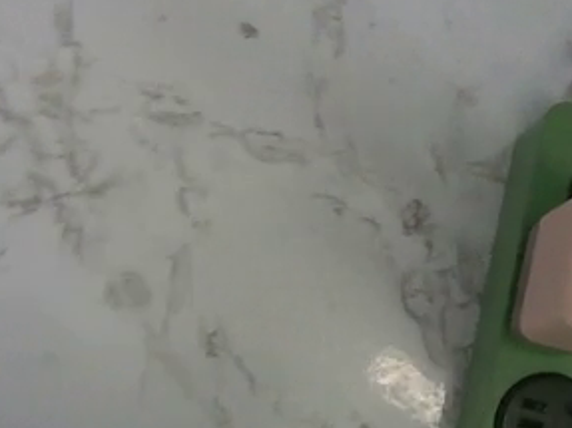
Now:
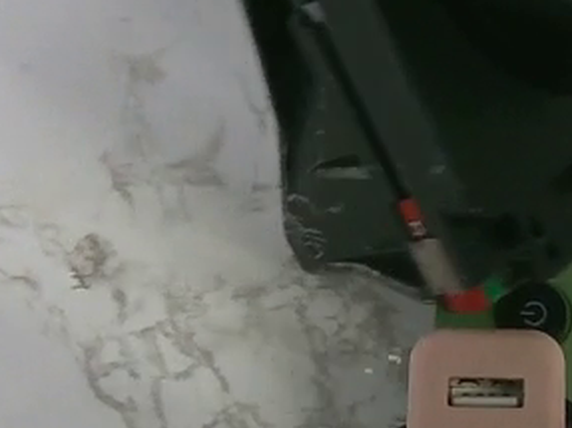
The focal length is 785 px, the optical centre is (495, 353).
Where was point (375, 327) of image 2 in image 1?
out of view
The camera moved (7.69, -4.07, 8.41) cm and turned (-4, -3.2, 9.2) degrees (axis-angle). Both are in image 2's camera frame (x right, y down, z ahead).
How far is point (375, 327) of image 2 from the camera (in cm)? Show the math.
Same point in image 1: out of view, so can't triangulate
Estimated depth ≈ 20.5 cm
